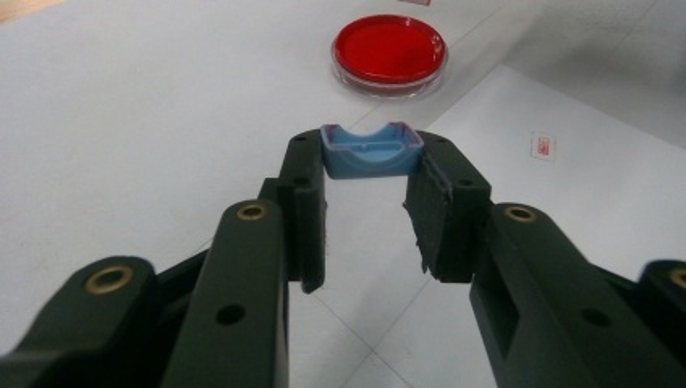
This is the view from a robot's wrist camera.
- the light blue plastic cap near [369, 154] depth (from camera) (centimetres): 8
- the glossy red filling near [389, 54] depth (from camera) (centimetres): 24
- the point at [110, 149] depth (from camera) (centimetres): 21
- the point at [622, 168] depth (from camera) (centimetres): 20
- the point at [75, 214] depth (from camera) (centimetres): 18
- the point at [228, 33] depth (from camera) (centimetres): 28
